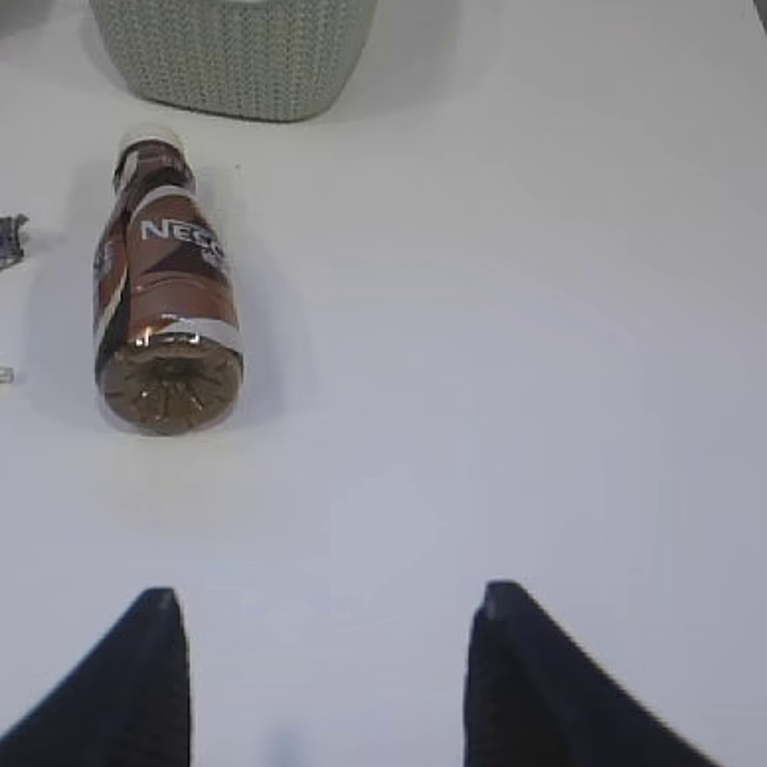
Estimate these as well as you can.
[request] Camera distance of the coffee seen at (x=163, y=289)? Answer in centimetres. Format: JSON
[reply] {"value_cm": 37.4}
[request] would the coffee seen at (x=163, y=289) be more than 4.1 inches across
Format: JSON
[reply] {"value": false}
